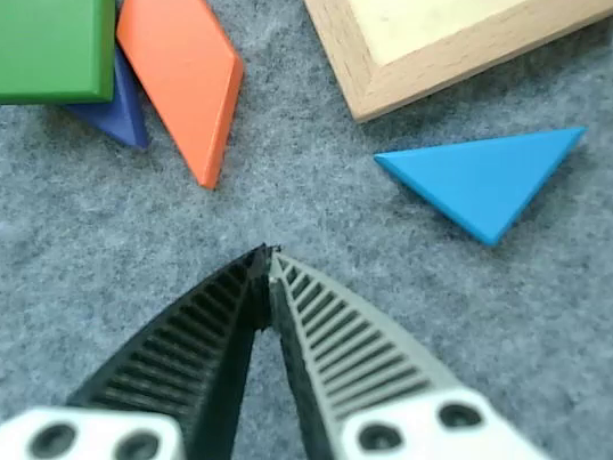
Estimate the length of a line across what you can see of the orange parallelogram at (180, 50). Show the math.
True size ≈ 2.5 cm
Opposite edges: (137, 75), (221, 27)
Size in pixels = √((221 − 137)² + (75 − 27)²) = 97 px
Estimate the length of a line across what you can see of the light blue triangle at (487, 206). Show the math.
True size ≈ 2.3 cm
Opposite edges: (479, 140), (493, 244)
Size in pixels = √((493 − 479)² + (244 − 140)²) = 105 px
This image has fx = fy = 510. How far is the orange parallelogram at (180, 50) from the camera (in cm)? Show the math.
Depth = focal length × true size ÷ size in pixels = 510 × 2.5 ÷ 97 = 13.1 cm
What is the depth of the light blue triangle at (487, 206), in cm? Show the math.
Depth = focal length × true size ÷ size in pixels = 510 × 2.3 ÷ 105 = 11.2 cm
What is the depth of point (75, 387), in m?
0.137
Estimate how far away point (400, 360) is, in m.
0.084
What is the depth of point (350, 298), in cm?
10.2
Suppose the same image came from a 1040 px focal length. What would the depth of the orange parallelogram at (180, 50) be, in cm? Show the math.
Depth = focal length × true size ÷ size in pixels = 1040 × 2.5 ÷ 97 = 26.8 cm
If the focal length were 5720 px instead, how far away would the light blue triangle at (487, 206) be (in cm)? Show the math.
Depth = focal length × true size ÷ size in pixels = 5720 × 2.3 ÷ 105 = 125.3 cm
